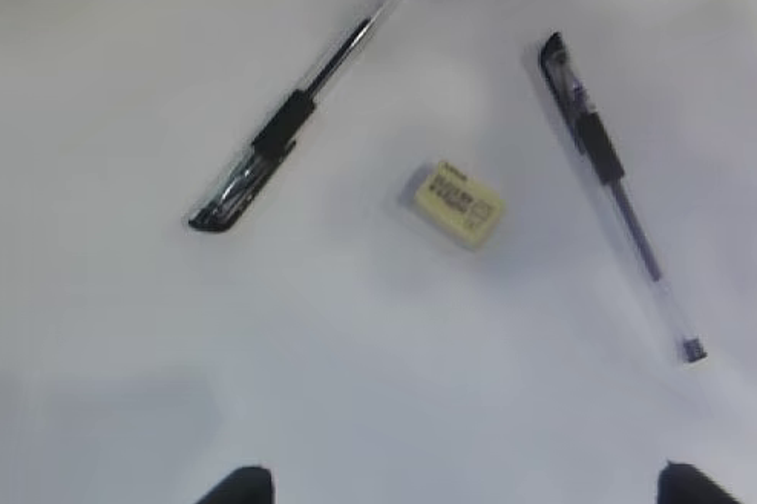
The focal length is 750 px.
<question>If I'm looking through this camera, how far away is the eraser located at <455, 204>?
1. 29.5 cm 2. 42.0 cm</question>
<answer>1</answer>
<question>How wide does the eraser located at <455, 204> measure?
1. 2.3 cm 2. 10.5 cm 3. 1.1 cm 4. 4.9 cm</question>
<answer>1</answer>
